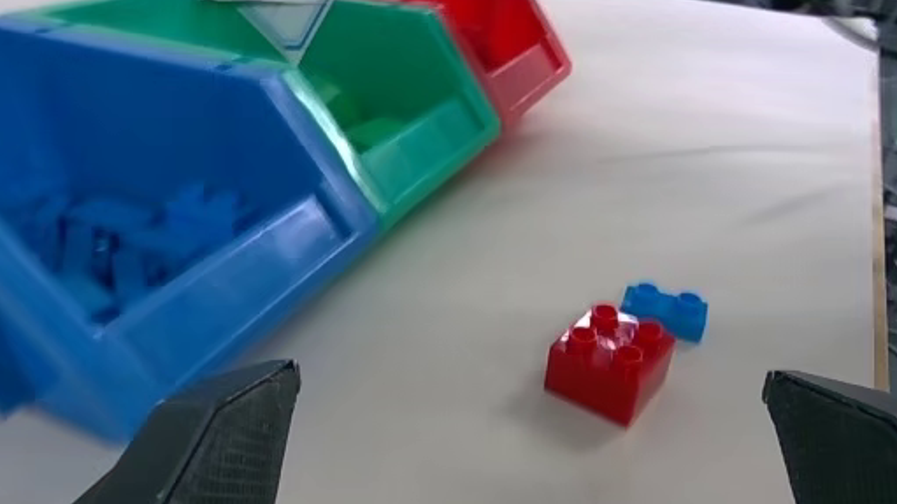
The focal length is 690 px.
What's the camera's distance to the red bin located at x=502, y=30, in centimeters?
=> Approximately 43.6 centimeters.
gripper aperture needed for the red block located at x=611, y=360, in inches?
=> 1.5 inches
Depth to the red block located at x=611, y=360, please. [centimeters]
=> About 21.5 centimeters from the camera.
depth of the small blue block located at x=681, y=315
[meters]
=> 0.254 meters or so.
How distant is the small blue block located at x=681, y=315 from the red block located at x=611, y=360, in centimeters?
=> Roughly 5.4 centimeters.
